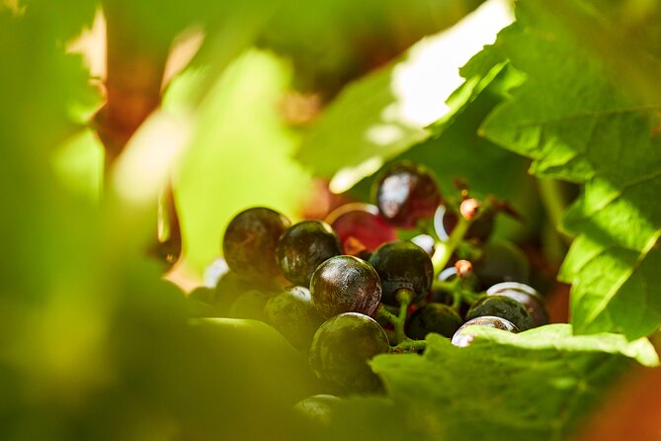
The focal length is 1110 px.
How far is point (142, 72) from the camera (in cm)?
23.8
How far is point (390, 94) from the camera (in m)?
0.281
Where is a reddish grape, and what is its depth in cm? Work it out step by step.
Pixel: (360, 227)
Opposite edges: (327, 217), (395, 238)
Apparent size = sqrt((395 - 327)**2 + (238 - 217)**2) = 71 px
True size ~ 1.6 cm
Distance from the camera = focal length * true size / apparent size = 1110 * 1.6 / 71 = 25.0 cm
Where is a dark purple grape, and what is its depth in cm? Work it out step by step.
Pixel: (348, 351)
Opposite edges: (338, 385), (360, 313)
Apparent size = sqrt((360 - 338)**2 + (385 - 313)**2) = 75 px
True size ~ 1.2 cm
Distance from the camera = focal length * true size / apparent size = 1110 * 1.2 / 75 = 17.8 cm
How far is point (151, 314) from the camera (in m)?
0.138
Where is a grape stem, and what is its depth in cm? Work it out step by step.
Pixel: (450, 244)
Opposite edges: (434, 273), (466, 219)
Apparent size = sqrt((466 - 434)**2 + (273 - 219)**2) = 63 px
True size ~ 1.3 cm
Distance from the camera = focal length * true size / apparent size = 1110 * 1.3 / 63 = 22.9 cm
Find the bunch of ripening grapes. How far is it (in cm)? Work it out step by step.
Pixel: (374, 275)
Opposite edges: (191, 296), (526, 269)
Apparent size = sqrt((526 - 191)**2 + (296 - 269)**2) = 336 px
True size ~ 6.4 cm
Distance from the camera = focal length * true size / apparent size = 1110 * 6.4 / 336 = 21.1 cm
